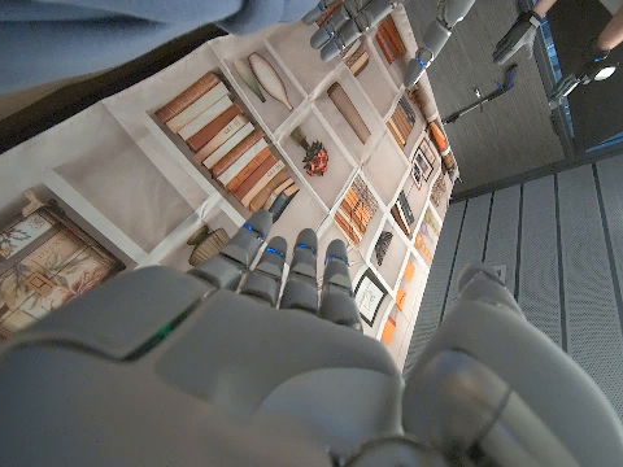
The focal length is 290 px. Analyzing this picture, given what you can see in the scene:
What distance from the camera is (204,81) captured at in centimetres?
53.7

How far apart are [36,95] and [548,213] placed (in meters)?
2.182

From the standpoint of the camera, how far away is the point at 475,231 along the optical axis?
1.898 metres

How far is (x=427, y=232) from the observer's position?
3.104 ft

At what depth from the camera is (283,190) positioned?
61.4 centimetres

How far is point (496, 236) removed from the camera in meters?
1.756

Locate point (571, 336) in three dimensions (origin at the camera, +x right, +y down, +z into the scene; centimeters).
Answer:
(111.7, 41.0, 109.5)

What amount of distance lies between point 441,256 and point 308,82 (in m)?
1.597

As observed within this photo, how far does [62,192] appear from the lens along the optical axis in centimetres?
41.2

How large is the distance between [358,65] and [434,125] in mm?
392

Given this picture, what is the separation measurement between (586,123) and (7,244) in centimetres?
249.2

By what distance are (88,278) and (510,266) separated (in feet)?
5.974

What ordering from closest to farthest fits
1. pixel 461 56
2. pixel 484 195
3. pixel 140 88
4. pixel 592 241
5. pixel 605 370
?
pixel 140 88, pixel 605 370, pixel 592 241, pixel 461 56, pixel 484 195

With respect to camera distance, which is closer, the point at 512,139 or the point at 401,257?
the point at 401,257

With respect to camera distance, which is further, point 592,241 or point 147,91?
point 592,241

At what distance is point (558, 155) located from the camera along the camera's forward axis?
1.793 metres

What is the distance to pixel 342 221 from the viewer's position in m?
0.702

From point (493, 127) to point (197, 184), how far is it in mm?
2126

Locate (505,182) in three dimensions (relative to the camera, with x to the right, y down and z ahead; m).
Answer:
(1.486, -0.363, 2.040)

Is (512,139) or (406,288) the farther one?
(512,139)

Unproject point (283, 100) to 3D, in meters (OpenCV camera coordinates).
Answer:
(-0.057, -0.270, 0.653)

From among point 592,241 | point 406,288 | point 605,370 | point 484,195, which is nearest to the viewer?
point 406,288

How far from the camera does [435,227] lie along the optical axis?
0.982 metres
